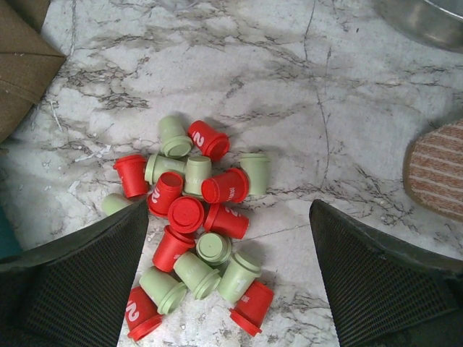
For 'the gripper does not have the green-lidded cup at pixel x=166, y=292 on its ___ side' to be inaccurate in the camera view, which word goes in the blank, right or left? Left.
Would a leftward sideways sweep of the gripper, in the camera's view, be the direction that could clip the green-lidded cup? Yes.
